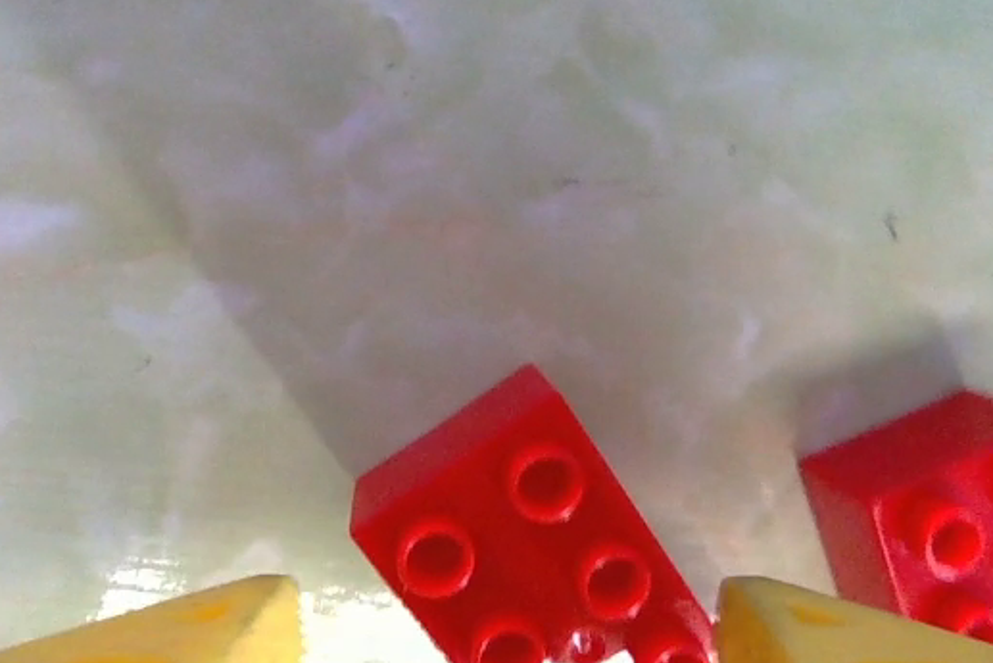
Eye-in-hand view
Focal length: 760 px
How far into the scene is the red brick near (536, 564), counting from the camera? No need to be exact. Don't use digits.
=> Ten centimetres
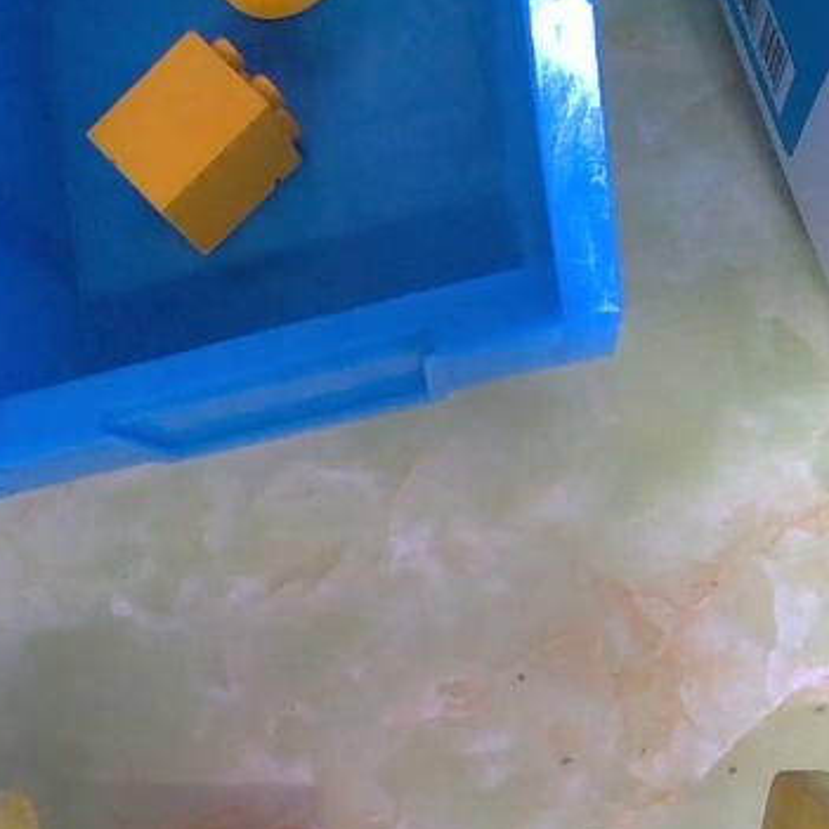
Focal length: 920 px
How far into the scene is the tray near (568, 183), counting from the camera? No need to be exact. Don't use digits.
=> Sixteen centimetres
